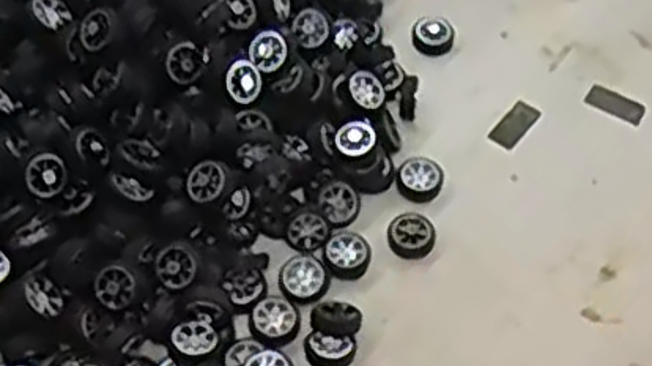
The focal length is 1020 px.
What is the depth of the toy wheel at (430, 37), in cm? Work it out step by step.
Opposite edges: (411, 36), (455, 36)
Actual size ≈ 2.1 cm
Size in pixels = 455 - 411 = 44 px
Distance = focal length × actual size / size in pixels = 1020 × 2.1 / 44 = 48.7 cm
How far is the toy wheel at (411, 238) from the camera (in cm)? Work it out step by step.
Opposite edges: (386, 235), (436, 235)
Actual size ≈ 2.1 cm
Size in pixels = 436 - 386 = 50 px
Distance = focal length × actual size / size in pixels = 1020 × 2.1 / 50 = 42.8 cm
